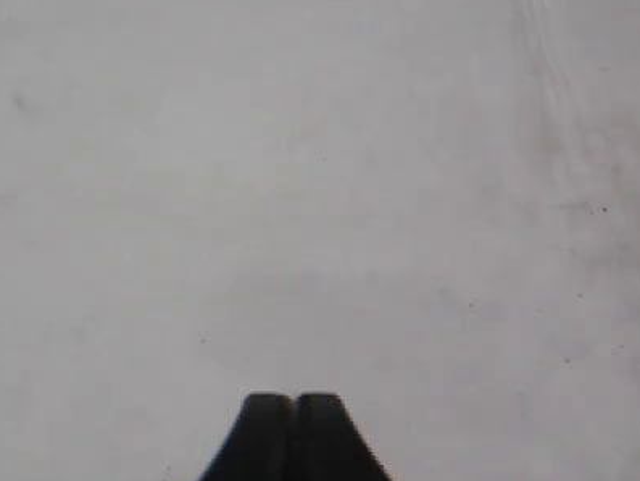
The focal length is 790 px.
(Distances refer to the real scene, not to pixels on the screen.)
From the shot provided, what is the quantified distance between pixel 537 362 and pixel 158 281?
0.12 metres

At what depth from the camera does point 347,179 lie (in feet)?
0.94

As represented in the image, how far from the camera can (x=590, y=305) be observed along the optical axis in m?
0.25

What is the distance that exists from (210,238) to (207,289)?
22 millimetres

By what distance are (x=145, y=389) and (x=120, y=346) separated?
0.70 inches

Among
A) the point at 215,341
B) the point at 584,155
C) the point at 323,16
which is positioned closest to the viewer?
the point at 215,341

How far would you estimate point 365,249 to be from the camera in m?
0.27

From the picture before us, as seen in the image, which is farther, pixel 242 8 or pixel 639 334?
pixel 242 8

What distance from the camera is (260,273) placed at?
25.7cm

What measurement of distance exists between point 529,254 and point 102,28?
20.8 centimetres

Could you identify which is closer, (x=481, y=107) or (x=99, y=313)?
(x=99, y=313)

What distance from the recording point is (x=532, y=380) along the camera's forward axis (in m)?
0.23

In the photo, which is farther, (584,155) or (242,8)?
(242,8)

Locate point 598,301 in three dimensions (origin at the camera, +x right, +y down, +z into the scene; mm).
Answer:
(86, 19, 254)

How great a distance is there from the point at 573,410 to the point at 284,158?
131mm

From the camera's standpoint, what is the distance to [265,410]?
111 mm

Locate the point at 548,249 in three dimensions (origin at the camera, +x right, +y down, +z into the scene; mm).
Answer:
(75, 3, 268)

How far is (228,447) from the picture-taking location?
98mm

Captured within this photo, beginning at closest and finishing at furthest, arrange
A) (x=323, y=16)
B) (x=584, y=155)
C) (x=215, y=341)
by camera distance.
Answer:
(x=215, y=341) < (x=584, y=155) < (x=323, y=16)

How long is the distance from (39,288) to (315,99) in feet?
0.43

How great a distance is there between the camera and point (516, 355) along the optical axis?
0.787 ft

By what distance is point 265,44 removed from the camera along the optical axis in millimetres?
340

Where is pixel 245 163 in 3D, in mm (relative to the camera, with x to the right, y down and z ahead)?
(-27, -28, 291)
